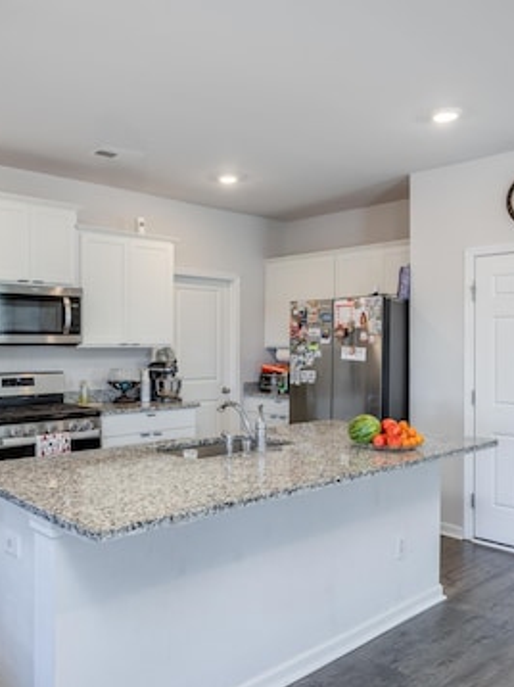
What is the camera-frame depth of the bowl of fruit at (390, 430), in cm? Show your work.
Edge pixels: (347, 427), (424, 440)
Actual size across the line of sight ≈ 36.1 cm
Size in pixels = √((424 - 347)² + (440 - 427)²) = 78 px
Focal length ≈ 660 px
Distance = focal length · actual size / size in pixels = 660 · 36.1 / 78 = 305.5 cm
